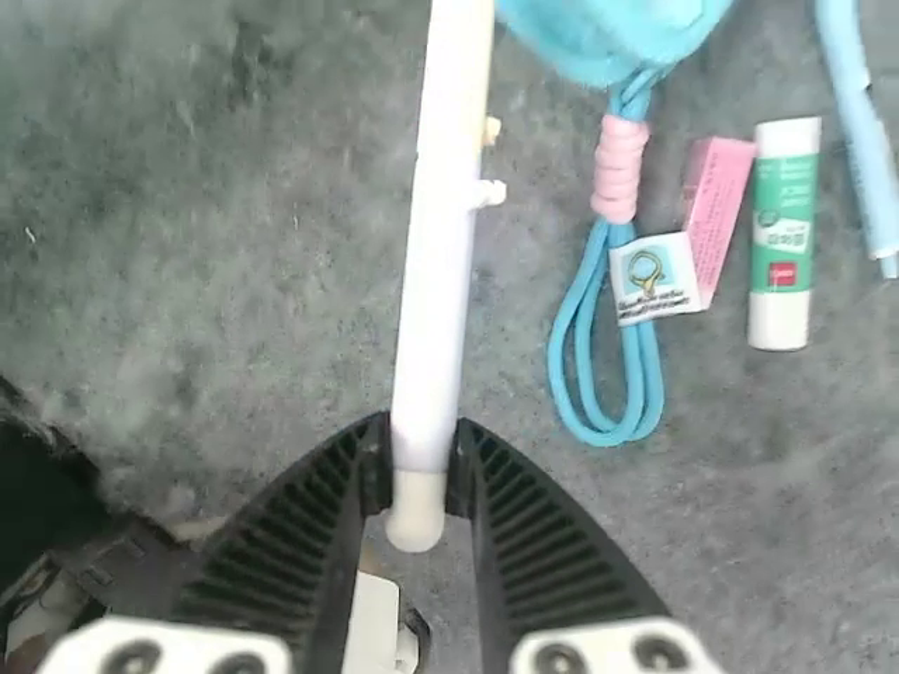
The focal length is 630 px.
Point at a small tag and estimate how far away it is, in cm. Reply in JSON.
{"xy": [651, 270], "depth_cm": 22.2}
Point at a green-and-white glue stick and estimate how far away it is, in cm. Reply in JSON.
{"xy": [784, 190], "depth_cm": 21.8}
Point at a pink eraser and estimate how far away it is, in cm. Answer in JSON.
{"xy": [719, 167], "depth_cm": 21.6}
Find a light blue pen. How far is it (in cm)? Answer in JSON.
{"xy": [873, 162], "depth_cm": 22.5}
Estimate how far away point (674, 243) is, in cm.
22.1
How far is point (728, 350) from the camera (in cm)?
24.8
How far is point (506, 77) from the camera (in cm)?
21.8
